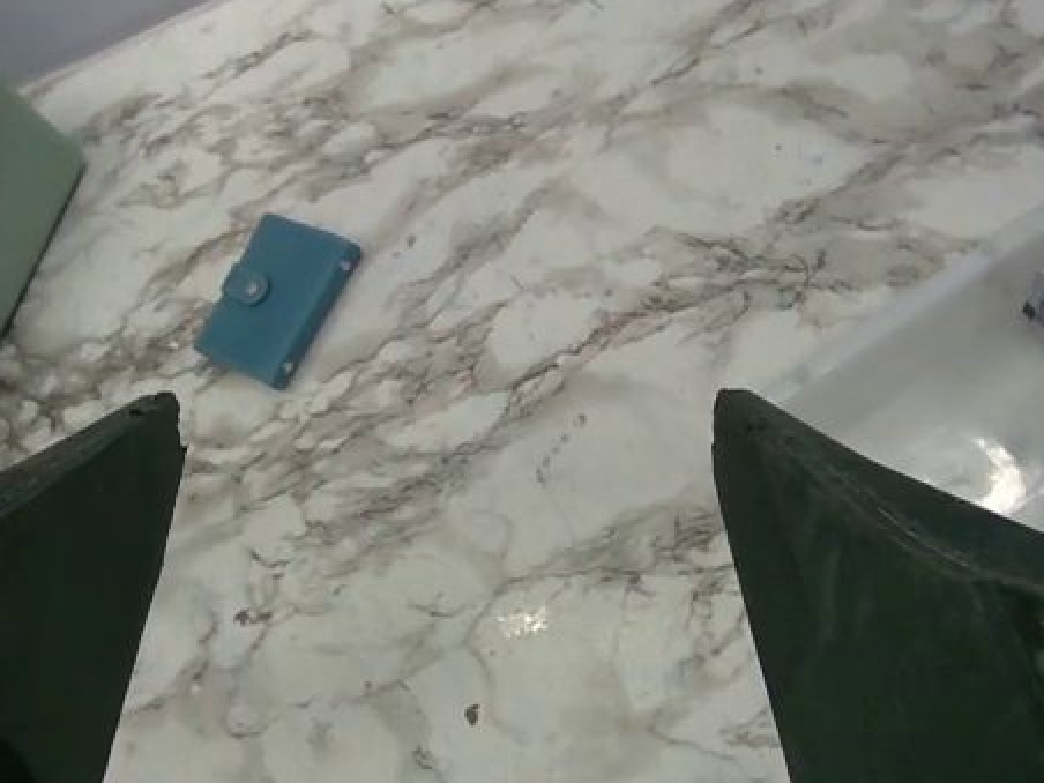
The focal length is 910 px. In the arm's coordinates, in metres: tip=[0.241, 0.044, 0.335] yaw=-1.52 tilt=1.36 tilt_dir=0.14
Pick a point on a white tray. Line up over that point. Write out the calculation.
White tray: pixel (945, 391)
Going straight down, the gripper lands at: (748, 633)
Offset right in the image ≈ 0.106 m
Offset up in the image ≈ 0.100 m
Image right, in the arm's axes = (cos(yaw), sin(yaw)) = (cos(-1.52), sin(-1.52)) = (0.051, -0.999)
Image up, in the arm's axes = (-sin(yaw), cos(yaw)) = (0.999, 0.051)
Move = offset right × image right + offset up × image up = 0.106 × (0.051, -0.999) + 0.100 × (0.999, 0.051) = (0.105, -0.101) m
Goal = tip + move = (0.241, 0.044) + (0.105, -0.101) = (0.346, -0.057) m
Distance to move = √(0.105² + (-0.101)²) = 0.146 m
Lined up already (within 0.02 m)? 0.146 ≥ 0.02, so no
